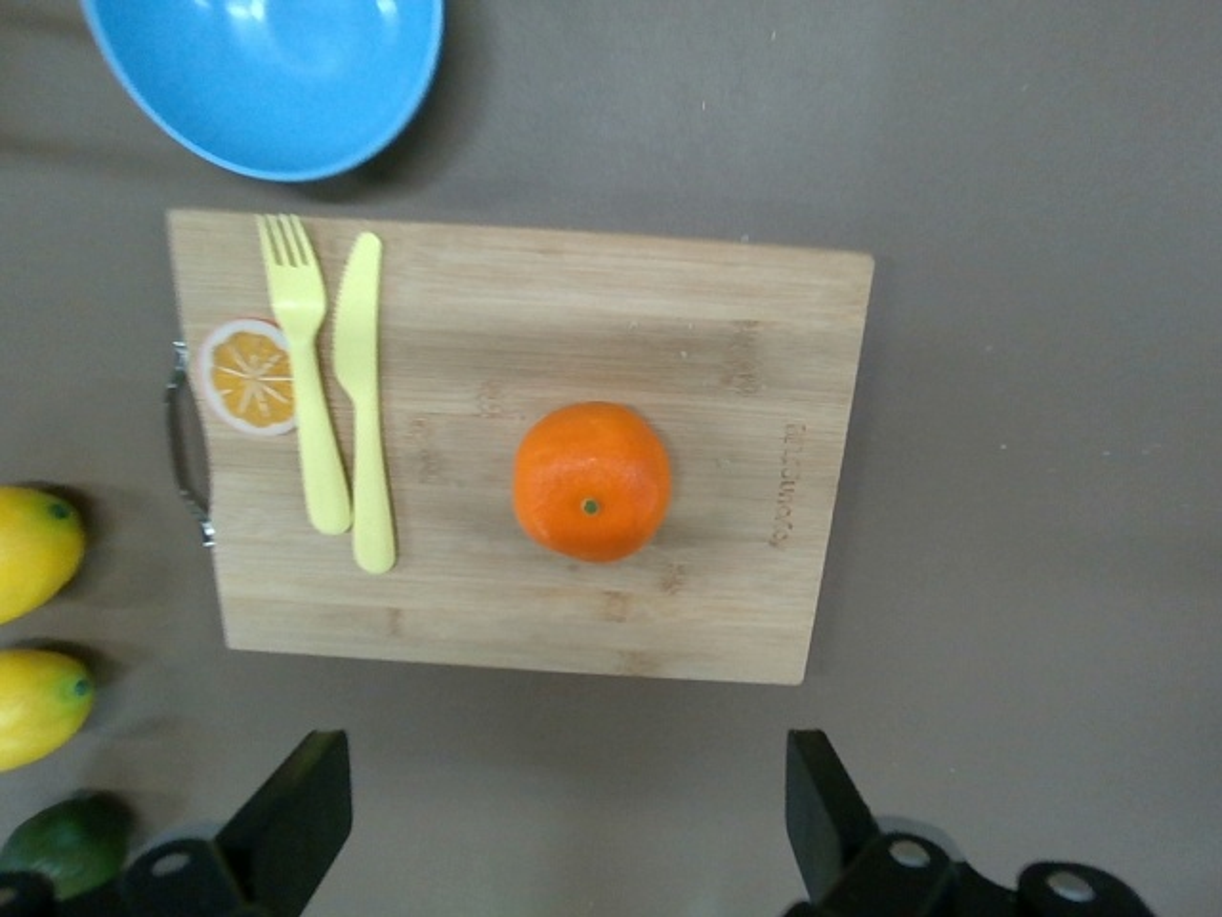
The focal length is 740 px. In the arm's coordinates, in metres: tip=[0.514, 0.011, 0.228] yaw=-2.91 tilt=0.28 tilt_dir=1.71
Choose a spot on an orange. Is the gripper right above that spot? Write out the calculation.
Orange: at (592, 469)
Going straight down, the gripper lands at: (601, 471)
Gap right in the image ≈ -0.004 m
Gap up in the image ≈ 0.001 m
Image right, in the arm's axes = (cos(yaw), sin(yaw)) = (cos(-2.91), sin(-2.91)) = (-0.973, -0.230)
Image up, in the arm's axes = (-sin(yaw), cos(yaw)) = (0.230, -0.973)
Move = gap right × image right + gap up × image up = -0.004 × (-0.973, -0.230) + 0.001 × (0.230, -0.973) = (0.004, 0.000) m
New position = tip + move = (0.514, 0.011) + (0.004, 0.000) = (0.518, 0.011) m
Length of the move = √(0.004² + 0.000²) = 0.004 m
Lined up (within 0.02 m)? 0.004 < 0.02, so yes
